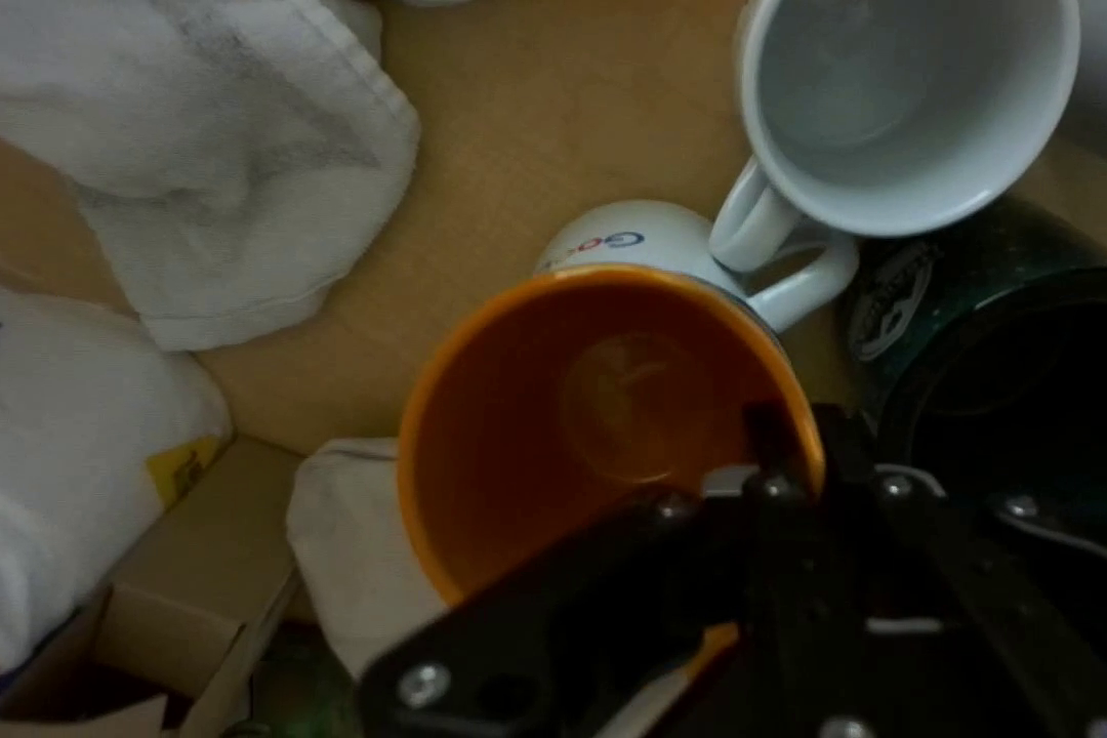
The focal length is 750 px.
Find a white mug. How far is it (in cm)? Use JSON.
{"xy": [905, 93], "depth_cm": 24.6}
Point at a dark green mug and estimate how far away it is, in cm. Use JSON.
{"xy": [1055, 367], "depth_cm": 28.3}
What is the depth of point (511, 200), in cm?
27.2
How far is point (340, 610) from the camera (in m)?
0.307
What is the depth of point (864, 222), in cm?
18.7
